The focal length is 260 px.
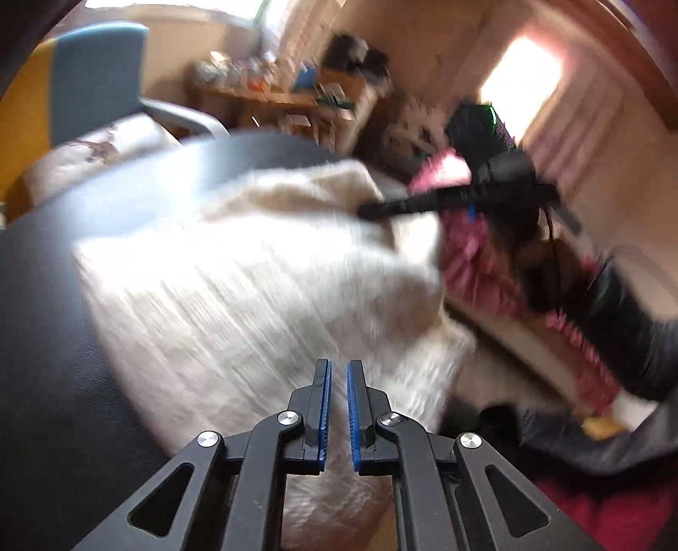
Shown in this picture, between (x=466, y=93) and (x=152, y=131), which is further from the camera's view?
(x=466, y=93)

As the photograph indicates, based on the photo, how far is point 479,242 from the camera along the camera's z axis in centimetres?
83.2

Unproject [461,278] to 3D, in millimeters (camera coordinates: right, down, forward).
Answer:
(469, -72, 924)

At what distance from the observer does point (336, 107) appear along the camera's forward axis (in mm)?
1379

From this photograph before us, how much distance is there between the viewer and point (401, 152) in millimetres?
2207

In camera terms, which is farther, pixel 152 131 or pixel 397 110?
pixel 397 110

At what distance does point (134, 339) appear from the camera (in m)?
0.14

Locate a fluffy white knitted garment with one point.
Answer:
(254,288)

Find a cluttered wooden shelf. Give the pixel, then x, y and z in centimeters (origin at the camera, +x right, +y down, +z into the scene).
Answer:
(288, 98), at (-24.9, -97.9, 98.9)

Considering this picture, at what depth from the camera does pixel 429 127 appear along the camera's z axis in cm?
205.6

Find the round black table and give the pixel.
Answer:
(51, 339)

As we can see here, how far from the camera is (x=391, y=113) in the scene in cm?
208.2

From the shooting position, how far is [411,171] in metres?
2.26

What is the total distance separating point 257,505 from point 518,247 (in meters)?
0.30

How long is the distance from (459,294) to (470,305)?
0.263 ft

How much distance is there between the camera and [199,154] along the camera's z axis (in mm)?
378

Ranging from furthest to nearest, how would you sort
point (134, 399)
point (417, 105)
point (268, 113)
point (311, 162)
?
point (417, 105) > point (268, 113) > point (311, 162) > point (134, 399)

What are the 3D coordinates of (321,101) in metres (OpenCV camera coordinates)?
(-0.111, -1.232, 1.300)

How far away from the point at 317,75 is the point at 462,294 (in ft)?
6.03

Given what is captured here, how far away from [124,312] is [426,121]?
108.95 inches
